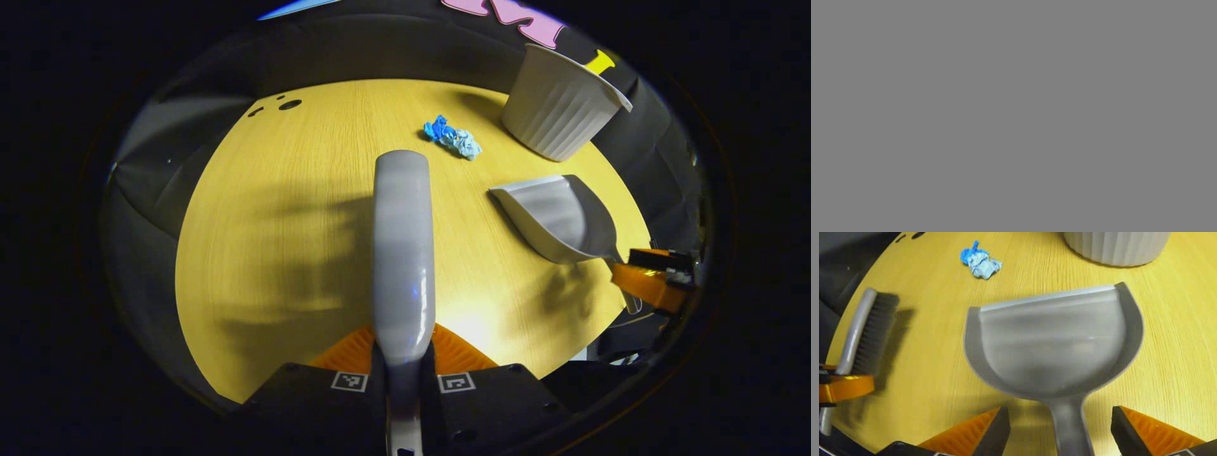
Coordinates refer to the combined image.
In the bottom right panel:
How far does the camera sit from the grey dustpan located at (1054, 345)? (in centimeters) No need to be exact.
It's roughly 22 centimeters from the lens.
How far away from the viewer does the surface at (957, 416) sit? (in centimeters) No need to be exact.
About 21 centimeters.
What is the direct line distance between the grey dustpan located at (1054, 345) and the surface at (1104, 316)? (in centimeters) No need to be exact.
Just about 7 centimeters.
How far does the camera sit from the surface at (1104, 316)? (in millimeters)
Depth: 217 millimeters.
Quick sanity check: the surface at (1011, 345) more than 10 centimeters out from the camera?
Yes.
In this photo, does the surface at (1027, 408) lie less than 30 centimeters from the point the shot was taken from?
Yes.
